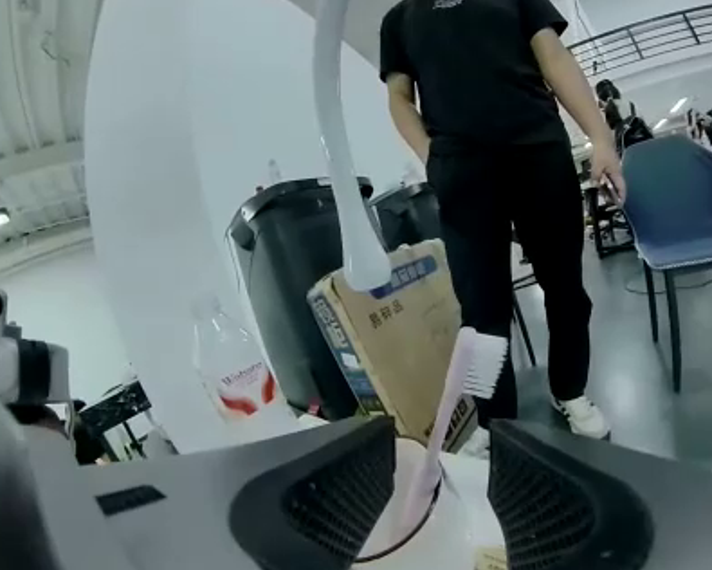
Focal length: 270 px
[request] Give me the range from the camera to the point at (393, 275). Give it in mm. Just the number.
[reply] 878
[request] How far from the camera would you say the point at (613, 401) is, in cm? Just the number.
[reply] 58.5
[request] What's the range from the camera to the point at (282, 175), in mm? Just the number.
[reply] 1463
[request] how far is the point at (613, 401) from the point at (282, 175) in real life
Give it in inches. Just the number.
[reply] 70.6
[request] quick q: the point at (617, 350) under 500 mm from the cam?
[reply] No.
